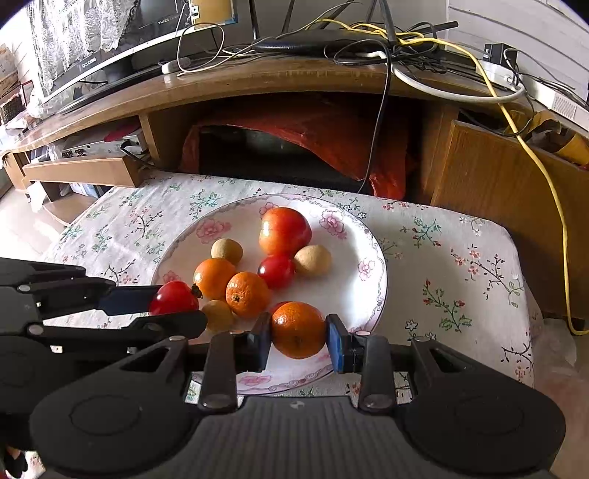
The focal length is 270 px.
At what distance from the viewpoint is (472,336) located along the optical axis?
0.545 ft

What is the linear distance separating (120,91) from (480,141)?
0.641 meters

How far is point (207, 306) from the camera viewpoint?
181 mm

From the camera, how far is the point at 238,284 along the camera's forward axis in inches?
7.23

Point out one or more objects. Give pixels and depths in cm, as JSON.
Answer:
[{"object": "white floral plate", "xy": [364, 265], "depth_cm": 20.0}, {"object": "big red apple", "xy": [284, 230], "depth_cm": 20.7}, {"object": "mandarin", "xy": [299, 329], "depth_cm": 12.5}, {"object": "wooden TV stand", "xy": [257, 79], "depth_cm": 24.2}, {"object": "red tomato", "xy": [173, 297], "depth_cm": 15.7}]

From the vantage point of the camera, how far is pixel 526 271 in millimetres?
261

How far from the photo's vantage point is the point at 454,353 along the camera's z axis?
0.240 ft

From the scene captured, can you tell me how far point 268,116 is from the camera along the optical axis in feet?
1.162

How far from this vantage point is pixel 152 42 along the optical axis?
1.261 feet

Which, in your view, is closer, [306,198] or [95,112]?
[306,198]

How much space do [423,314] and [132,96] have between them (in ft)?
1.467

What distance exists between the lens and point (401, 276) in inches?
8.41

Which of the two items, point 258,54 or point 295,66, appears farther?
point 258,54

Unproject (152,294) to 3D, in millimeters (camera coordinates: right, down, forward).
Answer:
(-94, 25, 160)

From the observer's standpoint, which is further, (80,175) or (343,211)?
(80,175)

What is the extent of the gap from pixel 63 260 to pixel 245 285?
0.914 ft

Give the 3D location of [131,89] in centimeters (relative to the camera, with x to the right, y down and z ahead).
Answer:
(-30.8, -31.0, 37.3)

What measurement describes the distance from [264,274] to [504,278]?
20.7 centimetres
